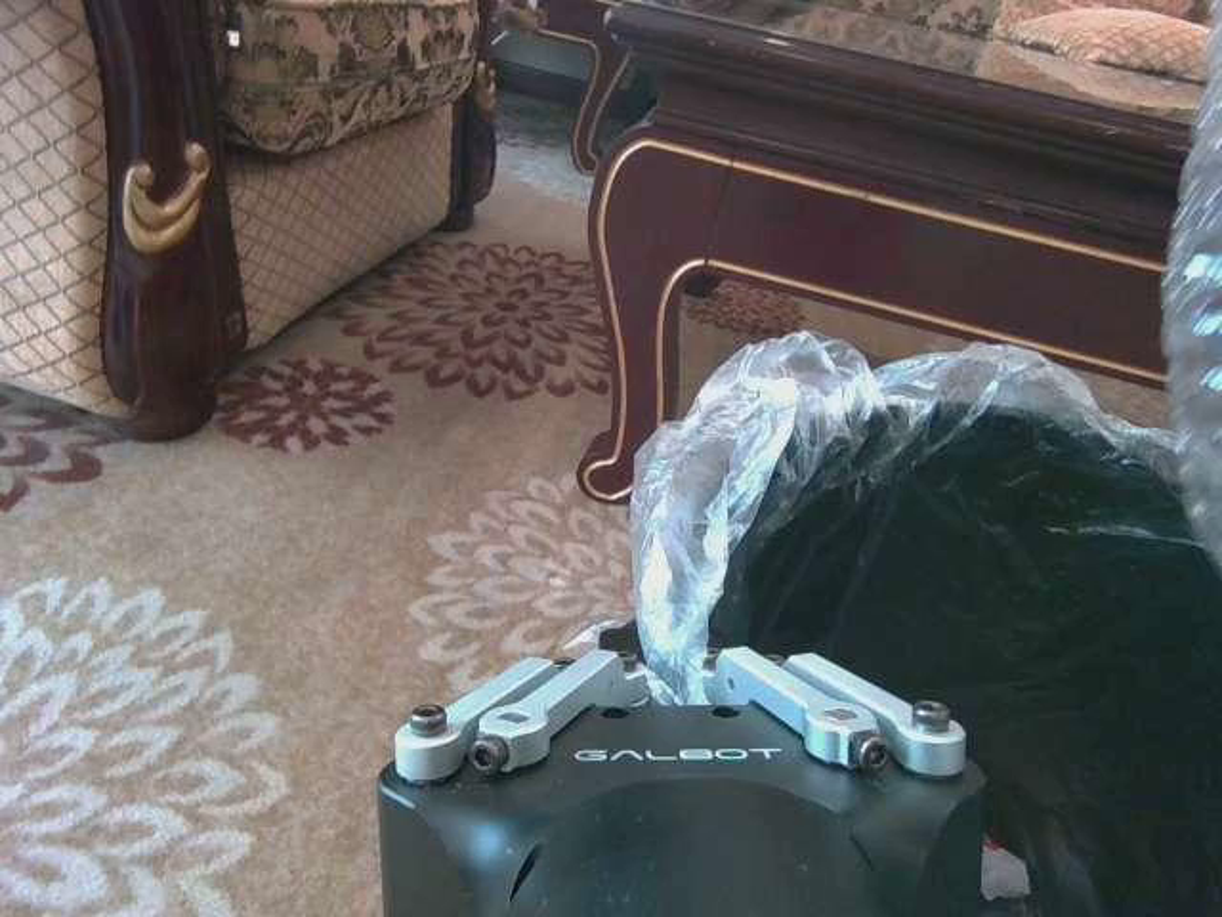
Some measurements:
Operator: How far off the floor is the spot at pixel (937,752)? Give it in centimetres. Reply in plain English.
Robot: Its height is 47.0 cm.
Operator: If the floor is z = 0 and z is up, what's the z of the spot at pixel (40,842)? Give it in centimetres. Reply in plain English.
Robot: Its height is 0.0 cm.
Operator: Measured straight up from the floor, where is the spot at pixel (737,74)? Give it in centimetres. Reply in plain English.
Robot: Its height is 48.4 cm.
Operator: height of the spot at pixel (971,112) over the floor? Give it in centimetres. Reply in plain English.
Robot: It's 49.7 cm up.
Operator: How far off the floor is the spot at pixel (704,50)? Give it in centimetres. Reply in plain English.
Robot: Its height is 49.6 cm.
